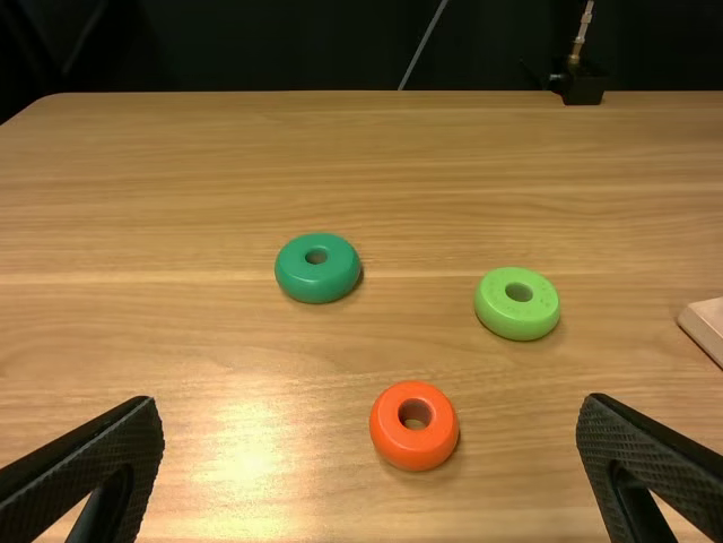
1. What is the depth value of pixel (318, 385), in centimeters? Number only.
24.7
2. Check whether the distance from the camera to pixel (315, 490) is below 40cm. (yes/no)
Yes.
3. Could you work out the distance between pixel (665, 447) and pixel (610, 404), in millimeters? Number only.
11
